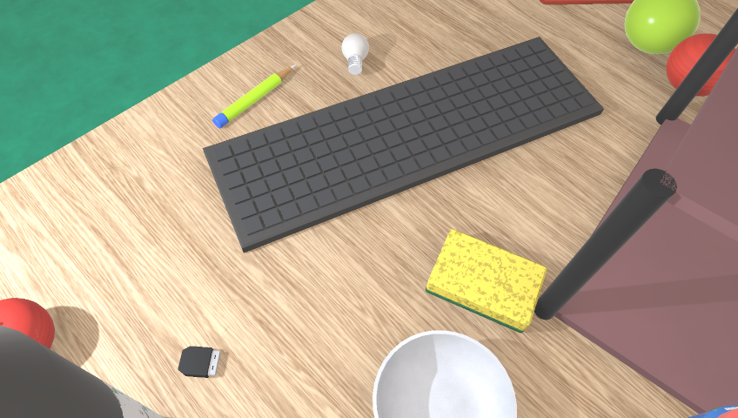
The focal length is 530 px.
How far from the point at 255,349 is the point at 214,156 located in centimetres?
20.9

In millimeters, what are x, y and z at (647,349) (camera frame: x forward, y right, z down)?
(473, 247, 124)

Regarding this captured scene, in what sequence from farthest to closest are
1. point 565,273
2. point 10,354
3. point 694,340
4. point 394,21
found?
point 394,21 > point 694,340 > point 565,273 > point 10,354

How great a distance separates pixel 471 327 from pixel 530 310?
5.5cm

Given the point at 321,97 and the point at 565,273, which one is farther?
the point at 321,97

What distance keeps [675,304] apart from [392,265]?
0.265 metres

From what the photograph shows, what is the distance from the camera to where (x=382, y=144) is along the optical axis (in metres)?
0.571

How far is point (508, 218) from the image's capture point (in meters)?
0.549

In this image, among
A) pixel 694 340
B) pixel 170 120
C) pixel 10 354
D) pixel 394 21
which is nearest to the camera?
pixel 10 354

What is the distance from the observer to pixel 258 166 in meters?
0.554

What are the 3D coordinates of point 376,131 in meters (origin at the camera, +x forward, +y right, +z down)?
(0.579, 0.008, -0.084)

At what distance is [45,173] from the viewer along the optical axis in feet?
1.827

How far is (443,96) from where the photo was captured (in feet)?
1.998

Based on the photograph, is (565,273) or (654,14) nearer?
(565,273)

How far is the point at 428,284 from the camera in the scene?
48.8cm

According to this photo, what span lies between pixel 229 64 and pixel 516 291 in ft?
1.395

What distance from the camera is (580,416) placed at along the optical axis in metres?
0.452

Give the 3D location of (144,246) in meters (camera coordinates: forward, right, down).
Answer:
(0.519, -0.218, 0.036)

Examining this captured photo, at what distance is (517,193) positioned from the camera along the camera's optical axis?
56.5cm

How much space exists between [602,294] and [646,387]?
85mm

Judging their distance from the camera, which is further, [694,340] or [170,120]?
[170,120]

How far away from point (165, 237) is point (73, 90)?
3.647 feet

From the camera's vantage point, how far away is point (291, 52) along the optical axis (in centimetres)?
66.0
